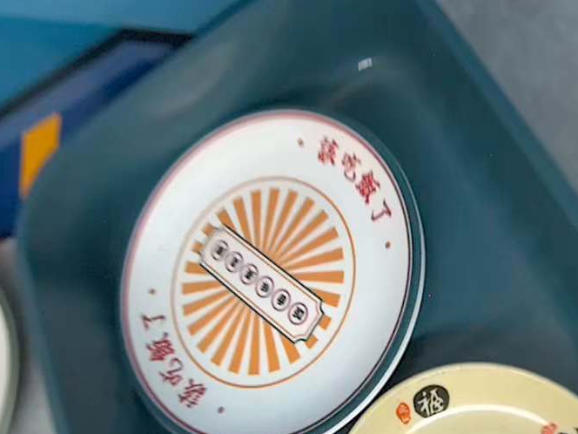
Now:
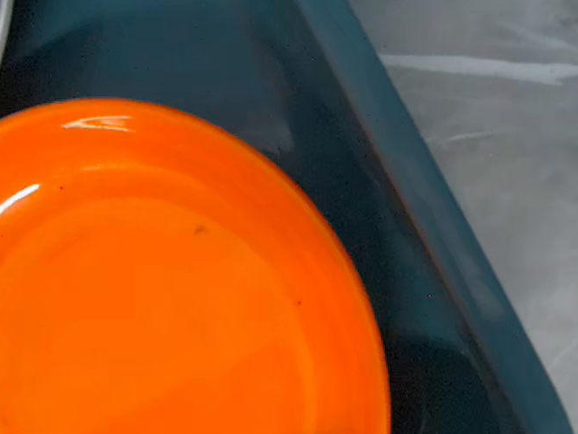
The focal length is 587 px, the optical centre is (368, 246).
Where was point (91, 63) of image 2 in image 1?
[459, 336]
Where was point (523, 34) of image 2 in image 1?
out of view
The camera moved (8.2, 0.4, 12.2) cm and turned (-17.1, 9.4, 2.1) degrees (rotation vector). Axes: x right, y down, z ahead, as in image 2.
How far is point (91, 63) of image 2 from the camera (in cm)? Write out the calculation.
Match in image 1: (459, 336)
Lens distortion: small, but non-square pixels can throw off triangulation
Estimated depth: about 18.2 cm
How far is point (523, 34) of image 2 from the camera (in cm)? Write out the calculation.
Match in image 1: out of view, so can't triangulate
Estimated depth: about 17.0 cm
